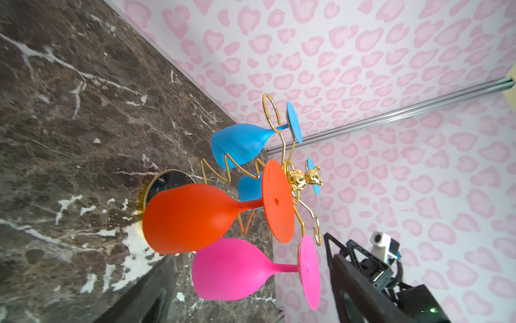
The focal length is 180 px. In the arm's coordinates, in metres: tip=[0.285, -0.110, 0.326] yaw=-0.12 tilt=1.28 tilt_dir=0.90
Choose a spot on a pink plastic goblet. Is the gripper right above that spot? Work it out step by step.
Pink plastic goblet: pixel (232, 269)
Going straight down, the gripper lands at: (33, 266)
Error right in the picture ~ 0.145 m
Error up in the picture ~ -0.006 m
Picture right, in the arm's axes = (cos(yaw), sin(yaw)) = (cos(-0.12), sin(-0.12)) = (0.993, -0.120)
Picture up, in the arm's axes = (-sin(yaw), cos(yaw)) = (0.120, 0.993)
Move = error right * picture right + error up * picture up = 0.145 * (0.993, -0.120) + (-0.006) * (0.120, 0.993) = (0.143, -0.023) m
New position = tip + move = (0.285, -0.110) + (0.143, -0.023) = (0.428, -0.133) m
Length of the move = sqrt(0.143**2 + (-0.023)**2) = 0.145 m
Lined up (within 0.02 m)? 0.145 >= 0.02, so no
